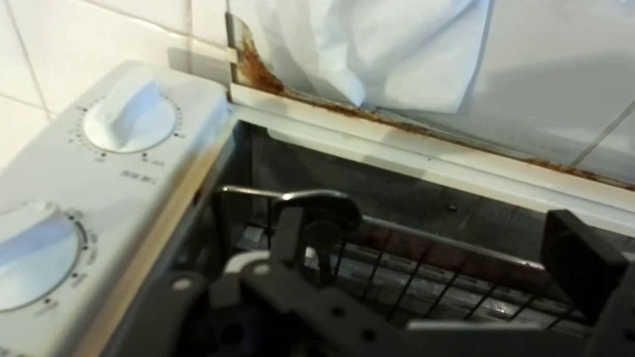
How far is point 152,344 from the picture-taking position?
90mm

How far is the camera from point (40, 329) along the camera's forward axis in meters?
0.152

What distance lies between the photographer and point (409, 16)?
0.616 ft

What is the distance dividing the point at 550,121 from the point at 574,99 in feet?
0.054

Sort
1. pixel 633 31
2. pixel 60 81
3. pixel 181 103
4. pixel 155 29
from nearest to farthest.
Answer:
1. pixel 633 31
2. pixel 181 103
3. pixel 155 29
4. pixel 60 81

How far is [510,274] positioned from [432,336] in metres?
0.145

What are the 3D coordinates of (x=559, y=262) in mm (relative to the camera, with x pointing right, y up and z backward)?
(81, -28, -146)

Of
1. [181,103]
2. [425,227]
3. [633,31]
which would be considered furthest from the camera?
[425,227]

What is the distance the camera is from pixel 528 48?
19.9cm

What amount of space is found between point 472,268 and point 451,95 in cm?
8.6

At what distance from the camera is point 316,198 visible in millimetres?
183

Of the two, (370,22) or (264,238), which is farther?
(264,238)

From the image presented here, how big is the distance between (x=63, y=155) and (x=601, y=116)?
0.817ft

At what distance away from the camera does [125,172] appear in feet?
0.639

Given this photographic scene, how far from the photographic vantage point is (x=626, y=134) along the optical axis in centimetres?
21.6

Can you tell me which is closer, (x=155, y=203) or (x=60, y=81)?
(x=155, y=203)

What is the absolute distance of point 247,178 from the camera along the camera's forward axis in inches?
10.72

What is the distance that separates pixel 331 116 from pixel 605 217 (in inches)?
5.59

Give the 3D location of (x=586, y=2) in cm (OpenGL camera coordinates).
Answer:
(11.0, 7.2, -17.7)

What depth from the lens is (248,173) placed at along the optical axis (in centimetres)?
27.1

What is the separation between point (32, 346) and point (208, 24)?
0.550ft

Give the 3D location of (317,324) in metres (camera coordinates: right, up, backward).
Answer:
(0.000, -0.029, -0.088)

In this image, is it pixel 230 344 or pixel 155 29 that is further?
pixel 155 29
